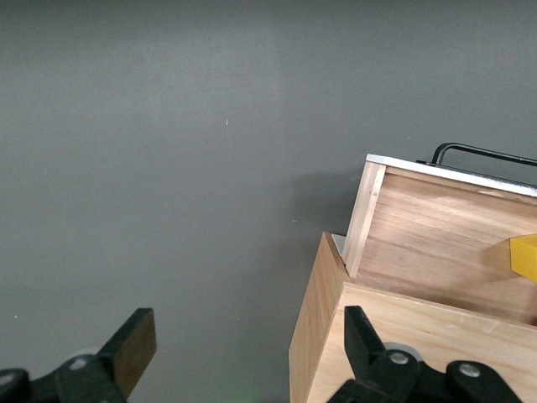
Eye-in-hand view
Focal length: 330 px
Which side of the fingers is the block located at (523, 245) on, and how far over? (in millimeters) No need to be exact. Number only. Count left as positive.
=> -340
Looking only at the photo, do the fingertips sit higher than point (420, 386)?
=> yes
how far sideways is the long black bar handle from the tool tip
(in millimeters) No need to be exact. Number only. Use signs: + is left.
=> -254
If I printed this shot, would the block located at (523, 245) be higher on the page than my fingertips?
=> yes
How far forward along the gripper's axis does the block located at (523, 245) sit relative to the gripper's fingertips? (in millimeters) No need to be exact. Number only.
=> 258
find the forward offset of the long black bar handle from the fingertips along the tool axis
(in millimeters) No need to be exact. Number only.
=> 245
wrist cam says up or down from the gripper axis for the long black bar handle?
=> up
